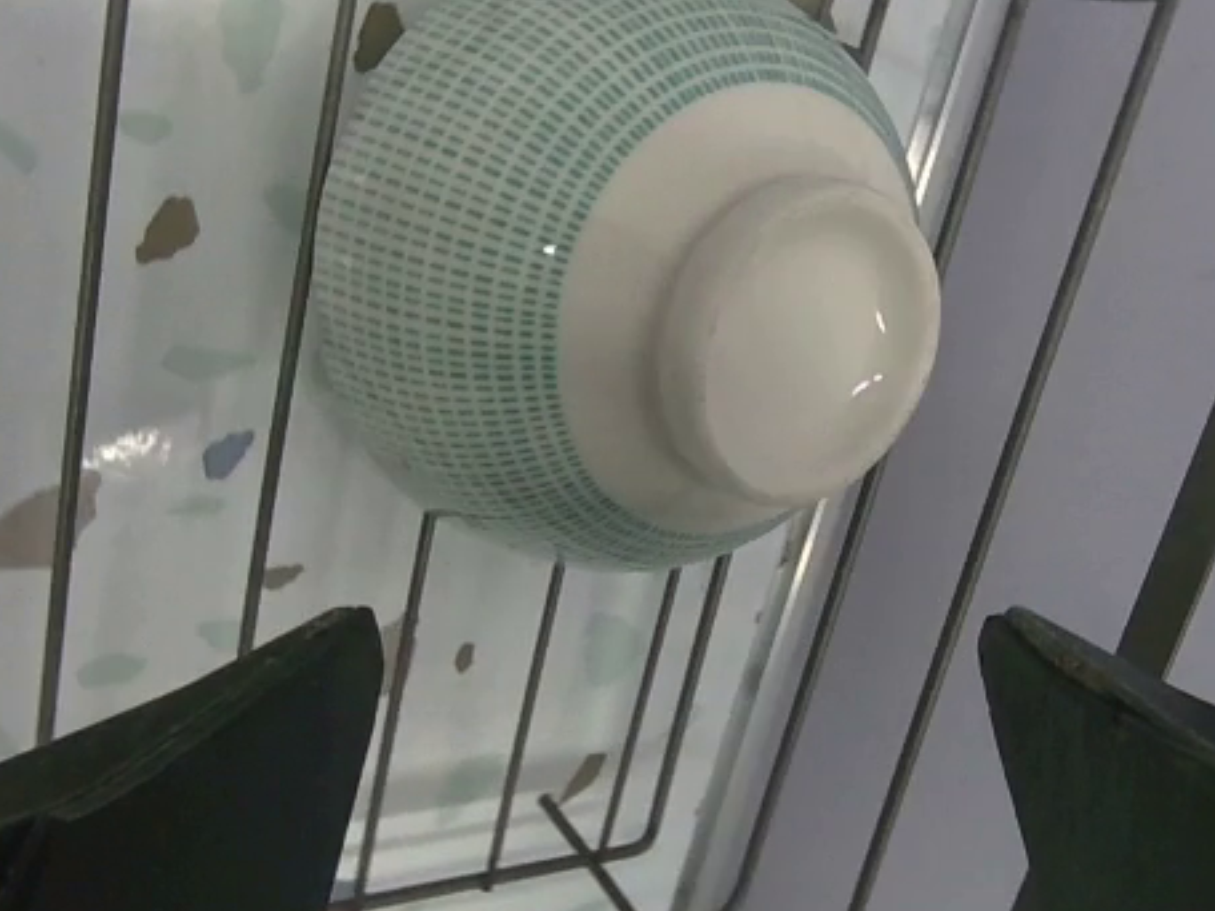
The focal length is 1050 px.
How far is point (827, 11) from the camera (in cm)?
23.2
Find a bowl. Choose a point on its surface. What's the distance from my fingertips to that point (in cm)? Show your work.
Where the fingertips would meet: pixel (674, 619), depth ≈ 14.9 cm
Bowl: pixel (624, 270), depth ≈ 14.3 cm
Forward = object depth - fingertip depth = 14.3 - 14.9 = -0.6 cm
Right of the fingertips ≈ -0.7 cm
Down from the fingertips ≈ -4.8 cm
Straight-line distance = √(forward² + right² + down²) = √((-0.6)² + (-0.7)² + (-4.8)²) = 4.9 cm
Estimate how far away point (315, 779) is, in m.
0.122
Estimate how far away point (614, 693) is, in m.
0.275
